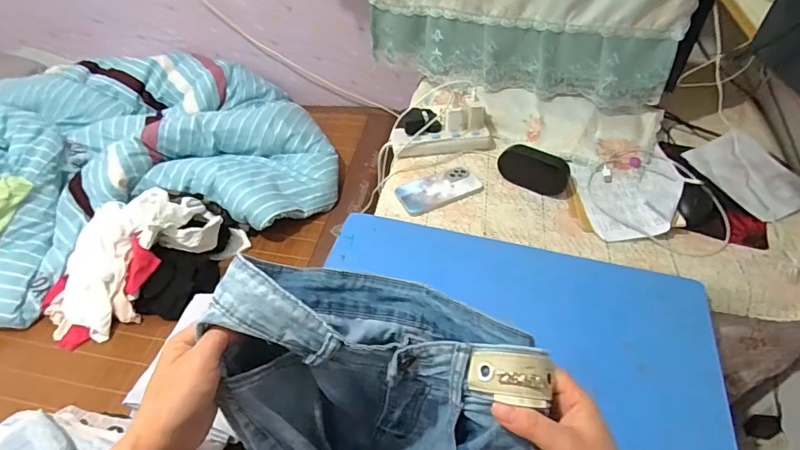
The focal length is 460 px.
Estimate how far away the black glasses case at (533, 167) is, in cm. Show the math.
Opposite edges: (498, 157), (569, 182)
True size parallel to the image plane: about 14.6 cm
Size in the image = sqrt((569 - 498)^2 + (182 - 157)^2) = 75 px
Depth = focal length * true size / size in the image = 460 * 14.6 / 75 = 89.5 cm
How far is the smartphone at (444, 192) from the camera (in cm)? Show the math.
Opposite edges: (401, 204), (475, 176)
True size parallel to the image plane: about 15.5 cm
Size in the image = sqrt((475 - 401)^2 + (204 - 176)^2) = 79 px
Depth = focal length * true size / size in the image = 460 * 15.5 / 79 = 90.3 cm
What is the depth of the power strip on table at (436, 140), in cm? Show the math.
Opposite edges: (390, 142), (493, 141)
True size parallel to the image plane: about 22.0 cm
Size in the image = sqrt((493 - 390)^2 + (142 - 141)^2) = 103 px
Depth = focal length * true size / size in the image = 460 * 22.0 / 103 = 98.3 cm
